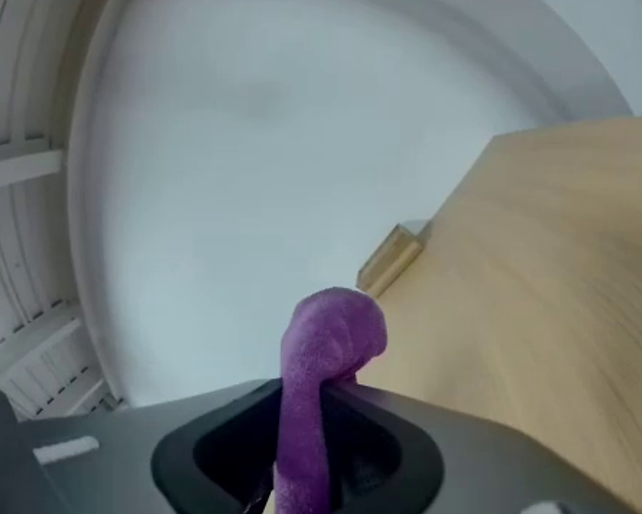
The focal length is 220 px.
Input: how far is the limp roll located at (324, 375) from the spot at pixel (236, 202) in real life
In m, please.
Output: Around 0.752 m.
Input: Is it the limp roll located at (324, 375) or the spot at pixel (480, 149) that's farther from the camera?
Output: The spot at pixel (480, 149).
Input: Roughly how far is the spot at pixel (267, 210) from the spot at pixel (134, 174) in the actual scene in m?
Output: Around 0.682 m.
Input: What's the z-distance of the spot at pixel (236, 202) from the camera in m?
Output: Around 0.737 m.
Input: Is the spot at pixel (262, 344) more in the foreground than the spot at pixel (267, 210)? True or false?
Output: False.
